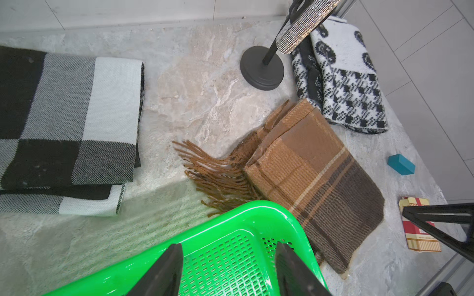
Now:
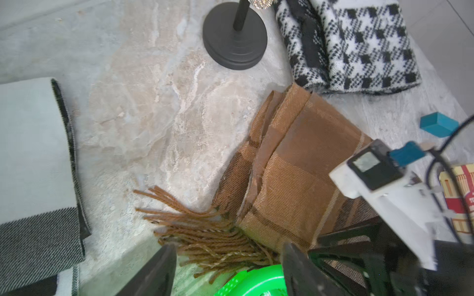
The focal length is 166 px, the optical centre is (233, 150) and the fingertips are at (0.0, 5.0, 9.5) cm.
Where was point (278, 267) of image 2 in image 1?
[265, 201]
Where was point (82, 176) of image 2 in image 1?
[142, 128]
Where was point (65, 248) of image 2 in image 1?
[125, 167]
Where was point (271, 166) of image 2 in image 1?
[275, 144]
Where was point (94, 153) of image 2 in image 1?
[153, 116]
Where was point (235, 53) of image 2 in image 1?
[261, 78]
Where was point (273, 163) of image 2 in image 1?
[277, 144]
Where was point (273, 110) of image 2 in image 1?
[285, 112]
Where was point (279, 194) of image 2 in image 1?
[277, 162]
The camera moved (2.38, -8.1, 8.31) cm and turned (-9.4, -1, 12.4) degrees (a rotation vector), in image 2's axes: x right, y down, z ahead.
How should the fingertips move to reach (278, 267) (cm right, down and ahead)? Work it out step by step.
Same point in image 1: (265, 201)
Lens distortion: small
Corrected for the turn = (265, 201) rotated by (9.4, 1, -12.4) degrees = (274, 165)
Parallax in y = 165 − 267 = -102 px
Pixels from centre = 165 − 150 = 15 px
Depth = (focal length × move down − pixels from centre × move ahead) ÷ parallax = (166 × (-8.1) − 15 × 8.31) ÷ (-102) = (-1344.6 − 124.65) ÷ (-102) = -1469.25 ÷ (-102) = 14.4 cm
Right of the camera ≈ 3.9 cm
Down from the camera ≈ 9.5 cm
From the fingertips = (right, down, depth) − fingertips = (3.9, 9.5, 14.4) − (0.0, 5.0, 9.5) = (3.9, 4.5, 4.9) cm
Is that point where the fingertips would close? no
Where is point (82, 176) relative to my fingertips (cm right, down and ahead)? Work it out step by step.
Same point in image 1: (142, 128)
Lens distortion: small
Corrected for the turn = (142, 128) rotated by (9.4, 1, -12.4) degrees = (138, 120)
Parallax in x = 138 − 82 = 56 px
Pixels from centre = 138 − 233 = -95 px
Depth = (focal length × move right − pixels from centre × move ahead) ÷ parallax = (166 × 2.38 − (-95) × 8.31) ÷ 56 = (395.08 − (-789.45)) ÷ 56 = 1184.53 ÷ 56 = 21.2 cm
Right of the camera ≈ -19.3 cm
Down from the camera ≈ 3.0 cm
From the fingertips = (right, down, depth) − fingertips = (-19.3, 3.0, 21.2) − (0.0, 5.0, 9.5) = (-19.3, -2.0, 11.7) cm
Is that point where the fingertips would close? no
